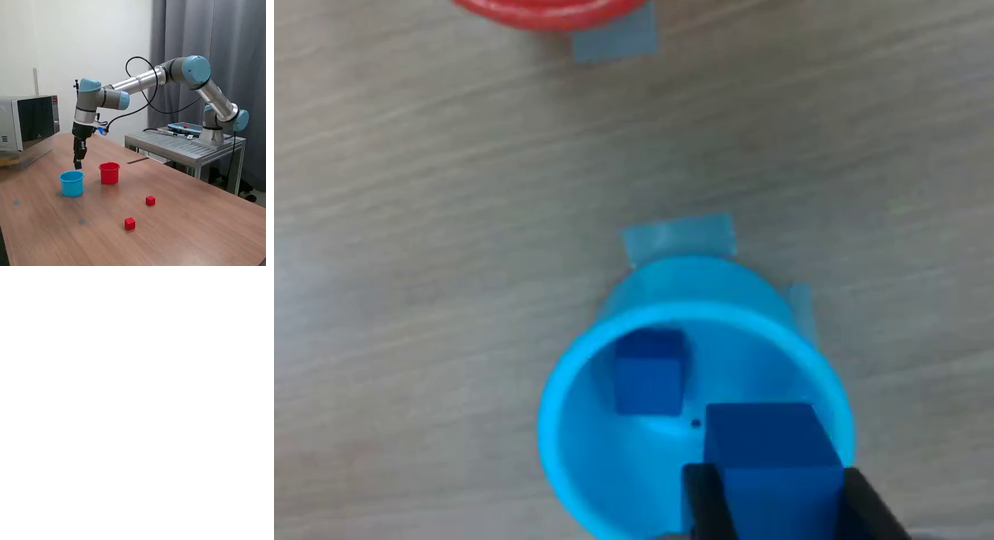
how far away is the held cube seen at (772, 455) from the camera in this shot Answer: ~143 millimetres
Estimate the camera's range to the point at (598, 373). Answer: ~267 millimetres
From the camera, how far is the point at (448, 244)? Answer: ~284 millimetres
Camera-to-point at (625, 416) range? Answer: ~284 millimetres
